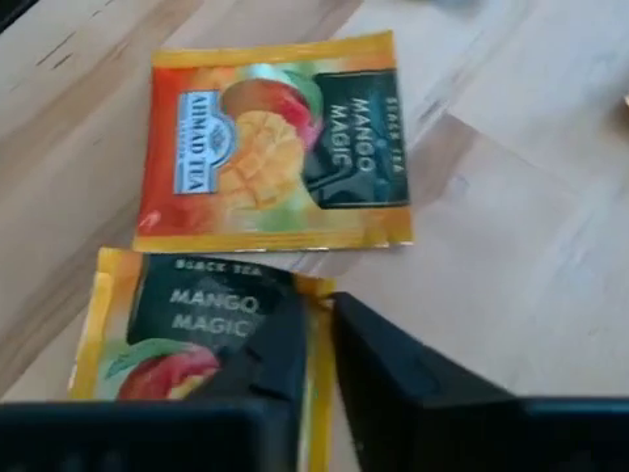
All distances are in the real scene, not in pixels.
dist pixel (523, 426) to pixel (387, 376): 0.032 m.
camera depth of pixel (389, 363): 0.070 m.
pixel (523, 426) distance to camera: 0.038 m.
